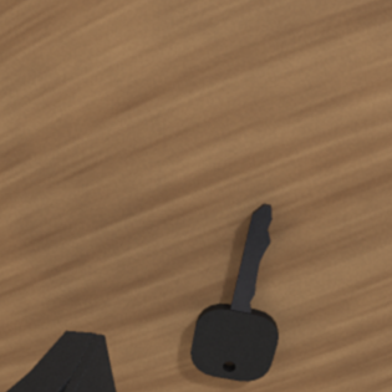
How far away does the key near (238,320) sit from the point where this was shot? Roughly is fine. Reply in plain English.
It's about 126 mm away.

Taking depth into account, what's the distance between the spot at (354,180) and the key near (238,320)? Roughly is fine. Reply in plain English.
50 mm or so.

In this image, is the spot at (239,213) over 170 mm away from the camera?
no

